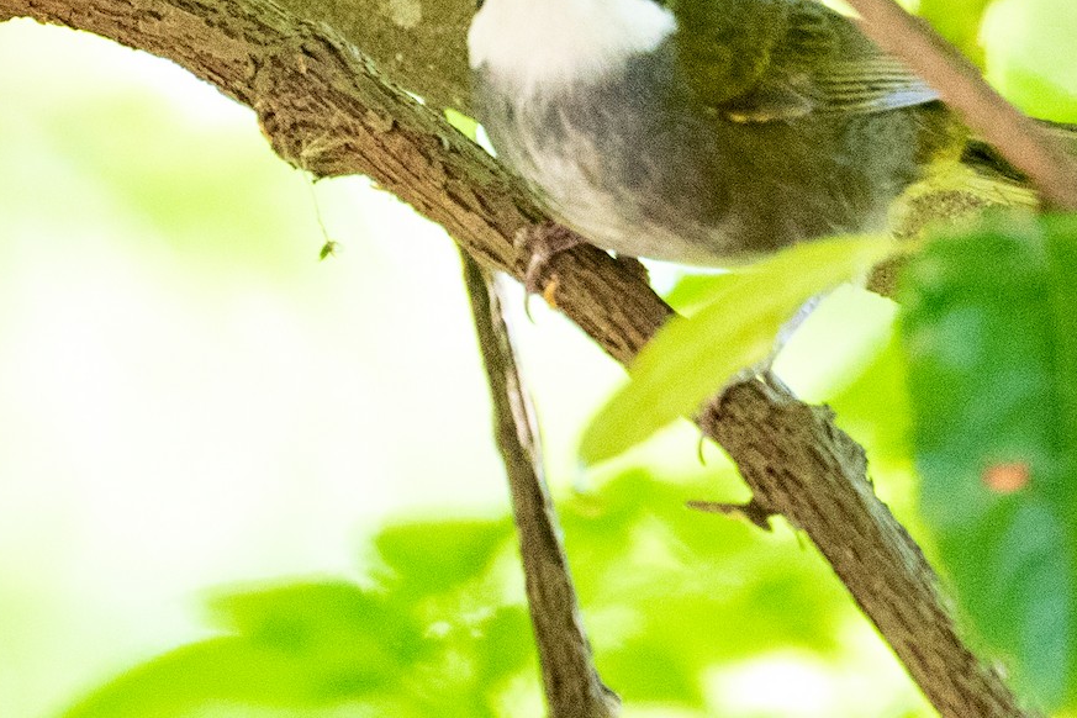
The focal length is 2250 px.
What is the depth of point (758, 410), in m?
0.43
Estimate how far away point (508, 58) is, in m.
0.50
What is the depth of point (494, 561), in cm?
47.8
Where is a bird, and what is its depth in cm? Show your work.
Position in the image: (681, 96)
Edge pixels: (476, 8), (903, 190)
Apparent size = √((903 - 476)² + (190 - 8)²) = 464 px
Actual size ≈ 10.3 cm
Distance = focal length · actual size / apparent size = 2250 · 10.3 / 464 = 49.9 cm
